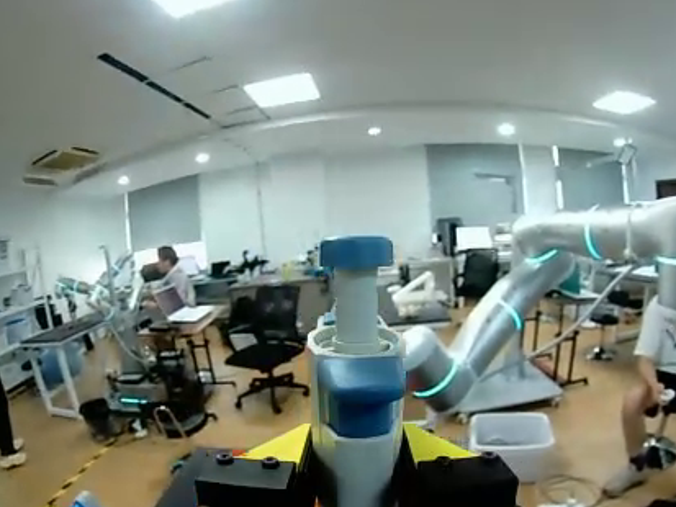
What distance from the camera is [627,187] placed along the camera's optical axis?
4429 millimetres

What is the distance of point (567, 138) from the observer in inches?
173.96

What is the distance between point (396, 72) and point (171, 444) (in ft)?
11.503

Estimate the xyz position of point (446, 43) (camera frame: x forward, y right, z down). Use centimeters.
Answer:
(224.1, 79.4, -165.4)

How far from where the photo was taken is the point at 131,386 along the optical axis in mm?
2231

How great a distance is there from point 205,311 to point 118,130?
7.004 ft

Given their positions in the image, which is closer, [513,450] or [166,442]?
[513,450]

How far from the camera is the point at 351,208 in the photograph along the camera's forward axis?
5.305m

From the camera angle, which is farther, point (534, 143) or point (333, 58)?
point (534, 143)

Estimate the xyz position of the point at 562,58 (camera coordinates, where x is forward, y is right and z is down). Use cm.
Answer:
(215.4, 183.7, -174.4)

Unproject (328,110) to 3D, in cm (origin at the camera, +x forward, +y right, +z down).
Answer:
(372.7, -12.3, -163.6)

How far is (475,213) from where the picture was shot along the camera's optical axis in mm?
5253

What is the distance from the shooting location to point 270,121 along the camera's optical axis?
3.732 meters

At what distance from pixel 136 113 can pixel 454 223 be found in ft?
14.695

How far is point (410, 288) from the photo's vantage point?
2371mm

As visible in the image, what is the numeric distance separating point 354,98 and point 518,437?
3367 mm

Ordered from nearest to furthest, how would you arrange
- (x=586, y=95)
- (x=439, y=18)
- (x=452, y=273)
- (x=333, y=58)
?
(x=439, y=18), (x=333, y=58), (x=586, y=95), (x=452, y=273)

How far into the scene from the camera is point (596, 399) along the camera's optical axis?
73.41 inches

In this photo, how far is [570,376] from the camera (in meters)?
2.121

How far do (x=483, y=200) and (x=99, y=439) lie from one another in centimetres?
580.4

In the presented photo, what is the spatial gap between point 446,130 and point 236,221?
11.184 feet

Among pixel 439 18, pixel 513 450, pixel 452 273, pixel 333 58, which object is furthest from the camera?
pixel 452 273

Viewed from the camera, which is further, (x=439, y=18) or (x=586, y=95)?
(x=586, y=95)
